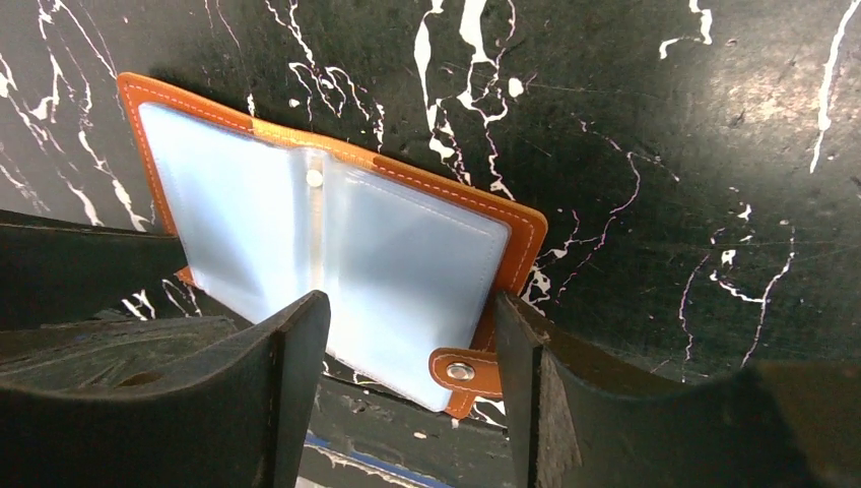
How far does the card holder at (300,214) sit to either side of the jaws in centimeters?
Around 3.9 cm left.

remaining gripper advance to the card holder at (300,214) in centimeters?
Roughly 3.0 cm ahead of the tips.

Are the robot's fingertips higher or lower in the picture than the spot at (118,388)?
In the picture, the robot's fingertips appear higher than the spot at (118,388).

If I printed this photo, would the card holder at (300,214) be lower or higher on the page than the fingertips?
The card holder at (300,214) is higher in the photo.

